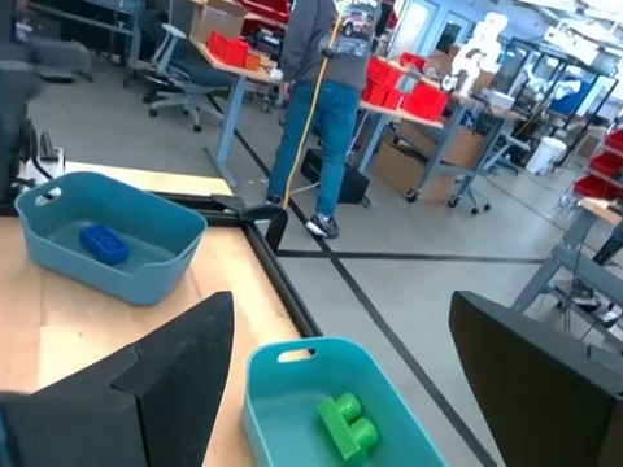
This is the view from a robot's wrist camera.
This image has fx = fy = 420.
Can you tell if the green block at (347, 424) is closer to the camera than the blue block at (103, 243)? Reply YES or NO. YES
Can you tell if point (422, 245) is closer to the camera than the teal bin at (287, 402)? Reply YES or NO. NO
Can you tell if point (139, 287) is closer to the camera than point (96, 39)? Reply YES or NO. YES
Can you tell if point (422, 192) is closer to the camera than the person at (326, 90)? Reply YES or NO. NO
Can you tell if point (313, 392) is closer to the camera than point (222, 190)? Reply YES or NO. YES
